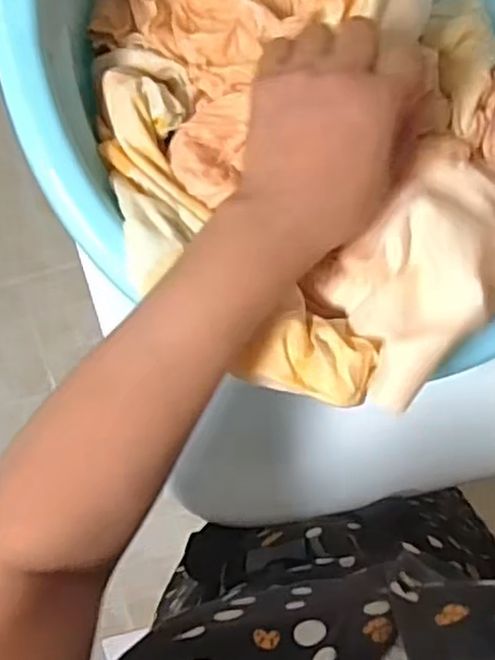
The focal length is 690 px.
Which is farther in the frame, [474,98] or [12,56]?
[474,98]

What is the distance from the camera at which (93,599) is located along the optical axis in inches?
12.65

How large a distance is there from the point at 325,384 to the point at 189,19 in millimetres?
232

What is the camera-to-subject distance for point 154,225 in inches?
14.48

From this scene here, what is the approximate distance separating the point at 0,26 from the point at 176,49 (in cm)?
9.8

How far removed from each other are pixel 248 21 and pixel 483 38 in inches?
6.24

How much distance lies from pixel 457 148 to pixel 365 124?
10.1 cm

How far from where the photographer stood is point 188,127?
0.398m

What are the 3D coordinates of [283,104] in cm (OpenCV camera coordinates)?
(1.8, -10.9, 34.6)

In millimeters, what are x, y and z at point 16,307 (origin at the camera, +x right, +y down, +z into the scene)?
(-451, -40, 1399)

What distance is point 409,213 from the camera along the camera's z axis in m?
0.364

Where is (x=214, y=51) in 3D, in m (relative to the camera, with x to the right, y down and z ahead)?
(-0.017, -0.156, 0.408)

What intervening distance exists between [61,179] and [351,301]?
165 mm

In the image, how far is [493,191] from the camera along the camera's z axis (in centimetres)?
38.8

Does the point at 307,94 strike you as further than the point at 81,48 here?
No

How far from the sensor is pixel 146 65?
411 millimetres

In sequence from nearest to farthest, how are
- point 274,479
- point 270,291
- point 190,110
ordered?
point 270,291
point 190,110
point 274,479

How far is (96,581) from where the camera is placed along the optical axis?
323mm

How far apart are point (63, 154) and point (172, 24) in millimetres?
118

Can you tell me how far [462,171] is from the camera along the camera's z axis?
0.389m

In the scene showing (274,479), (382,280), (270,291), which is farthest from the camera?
(274,479)

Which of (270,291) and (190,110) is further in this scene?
(190,110)

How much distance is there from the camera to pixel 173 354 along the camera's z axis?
315 millimetres
